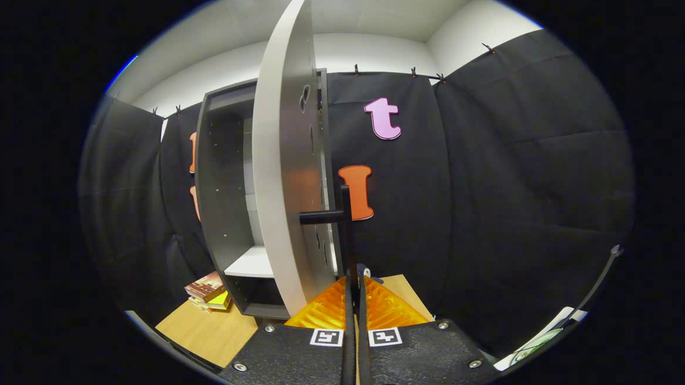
<question>How far is the point at (x=255, y=277) from me, looking through this camera in metres? Round it.</question>
<answer>0.68</answer>
<question>What's the distance to the white shelf at (x=253, y=264) from the camera position in metres? Round it.</question>
<answer>0.53</answer>
<question>which of the point at (x=374, y=87) and the point at (x=470, y=147) does the camera see from farther away</question>
<answer>point at (x=374, y=87)</answer>
